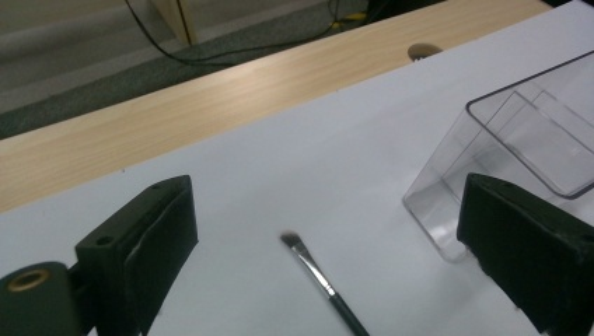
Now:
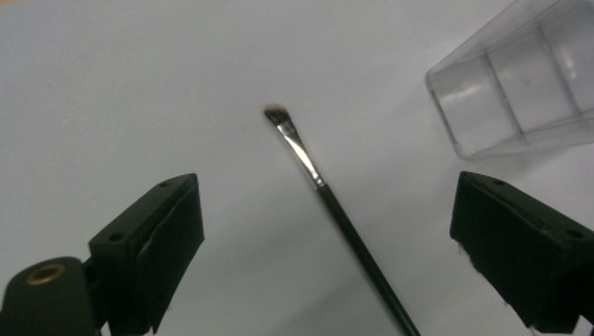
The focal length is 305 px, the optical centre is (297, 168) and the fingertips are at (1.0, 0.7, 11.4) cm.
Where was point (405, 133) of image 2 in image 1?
[396, 245]
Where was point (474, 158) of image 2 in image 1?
[458, 261]
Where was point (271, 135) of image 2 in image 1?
[287, 255]
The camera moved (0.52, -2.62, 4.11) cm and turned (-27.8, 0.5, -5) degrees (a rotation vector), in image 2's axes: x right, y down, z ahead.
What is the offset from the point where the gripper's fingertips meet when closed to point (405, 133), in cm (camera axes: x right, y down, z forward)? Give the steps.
In image 1: (396, 245)
Lens distortion: small
Corrected for the turn = (396, 245) rotated by (27.8, -0.5, 5) degrees = (392, 103)
Disparity in y = 103 - 133 = -30 px
Pixels from centre = 103 - 168 = -65 px
Depth = (focal length × move down - pixels from centre × move ahead) / disparity = (305 × (-2.62) - (-65) × 4.11) / (-30) = (-799.1 - (-267.15)) / (-30) = -531.95 / (-30) = 17.7 cm
Right of the camera = (x - centre x) × depth / focal length = (405 - 297) × 17.7 / 305 = 6.3 cm
Down from the camera = (y - centre y) × depth / focal length = (133 - 168) × 17.7 / 305 = -2.0 cm
From the fingertips = (right, down, depth) - fingertips = (6.3, -2.0, 17.7) - (1.0, 0.7, 11.4) = (5.3, -2.7, 6.3) cm
Would the fingertips close on that exact spot? no
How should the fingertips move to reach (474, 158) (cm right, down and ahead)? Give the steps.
In image 1: (458, 261)
Lens distortion: small
Corrected for the turn = (458, 261) rotated by (27.8, -0.5, 5) degrees = (447, 123)
Disparity in y = 123 - 158 = -35 px
Pixels from centre = 123 - 168 = -45 px
Depth = (focal length × move down - pixels from centre × move ahead) / disparity = (305 × (-2.62) - (-45) × 4.11) / (-35) = (-799.1 - (-184.95)) / (-35) = -614.15 / (-35) = 17.5 cm
Right of the camera = (x - centre x) × depth / focal length = (474 - 297) × 17.5 / 305 = 10.2 cm
Down from the camera = (y - centre y) × depth / focal length = (158 - 168) × 17.5 / 305 = -0.6 cm
From the fingertips = (right, down, depth) - fingertips = (10.2, -0.6, 17.5) - (1.0, 0.7, 11.4) = (9.2, -1.3, 6.1) cm
Would the fingertips close on that exact spot? no
